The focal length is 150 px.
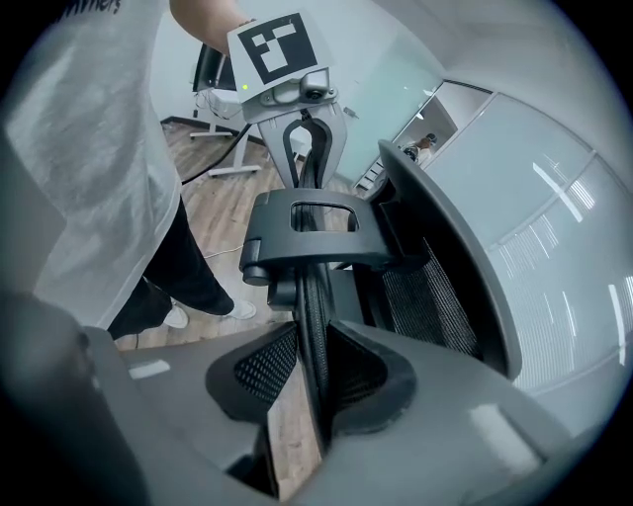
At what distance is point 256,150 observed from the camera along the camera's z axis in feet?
6.50

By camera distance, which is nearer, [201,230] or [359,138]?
[201,230]

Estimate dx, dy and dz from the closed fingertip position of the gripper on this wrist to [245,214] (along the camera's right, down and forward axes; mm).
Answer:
(-676, -409, 1240)

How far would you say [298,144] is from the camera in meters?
2.03

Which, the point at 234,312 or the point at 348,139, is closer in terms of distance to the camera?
the point at 234,312

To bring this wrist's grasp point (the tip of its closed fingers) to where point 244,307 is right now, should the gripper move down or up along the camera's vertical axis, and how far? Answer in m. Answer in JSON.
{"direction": "down", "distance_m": 0.327}

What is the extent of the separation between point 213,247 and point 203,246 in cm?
7.8

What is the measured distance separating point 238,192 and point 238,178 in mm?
249

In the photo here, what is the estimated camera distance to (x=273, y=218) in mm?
114

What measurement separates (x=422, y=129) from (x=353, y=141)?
3.790ft

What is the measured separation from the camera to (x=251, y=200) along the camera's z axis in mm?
1469

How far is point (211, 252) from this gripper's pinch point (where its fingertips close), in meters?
1.22

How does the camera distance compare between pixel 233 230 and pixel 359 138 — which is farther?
pixel 359 138

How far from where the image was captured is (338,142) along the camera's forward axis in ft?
0.52

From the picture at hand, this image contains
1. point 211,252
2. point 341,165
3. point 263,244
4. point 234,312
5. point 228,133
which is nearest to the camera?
point 263,244

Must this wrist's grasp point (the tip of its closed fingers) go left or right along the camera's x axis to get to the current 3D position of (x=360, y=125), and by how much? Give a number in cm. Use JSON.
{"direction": "right", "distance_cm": 69.8}

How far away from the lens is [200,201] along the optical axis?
115.1 cm

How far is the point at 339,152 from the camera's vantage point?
6.55 inches

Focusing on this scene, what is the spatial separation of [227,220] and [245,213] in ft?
0.63

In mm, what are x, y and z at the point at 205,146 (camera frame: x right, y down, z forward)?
(-1516, -1434, 1507)

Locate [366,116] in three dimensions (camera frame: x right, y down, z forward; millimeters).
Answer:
(763, -2076, 1757)

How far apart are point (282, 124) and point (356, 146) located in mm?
2753

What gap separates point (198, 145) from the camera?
145.6 centimetres

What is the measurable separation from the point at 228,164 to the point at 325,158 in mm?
2022

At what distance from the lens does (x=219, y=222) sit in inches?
45.94

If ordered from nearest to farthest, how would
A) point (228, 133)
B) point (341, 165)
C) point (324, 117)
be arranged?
point (324, 117), point (228, 133), point (341, 165)

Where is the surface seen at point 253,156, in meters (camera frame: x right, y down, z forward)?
(-0.915, -1.389, 1.875)
